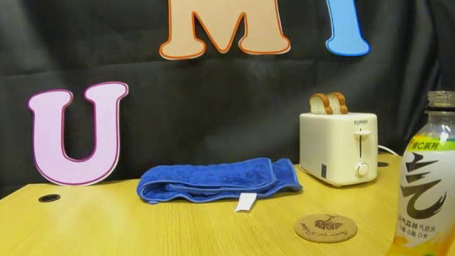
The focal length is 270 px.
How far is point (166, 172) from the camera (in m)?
0.671
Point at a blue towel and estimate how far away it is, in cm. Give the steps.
Position in the image: (195, 182)
Endpoints: (137, 187), (295, 175)
Span in the image = sqrt((295 - 137)^2 + (187 - 175)^2) = 158 px
Actual span ≈ 37.9 cm
Distance from the camera = focal length * actual span / span in the image = 270 * 37.9 / 158 = 64.8 cm
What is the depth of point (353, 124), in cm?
54.5
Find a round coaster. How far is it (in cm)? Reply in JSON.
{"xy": [323, 226], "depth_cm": 37.3}
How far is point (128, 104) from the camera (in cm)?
77.7
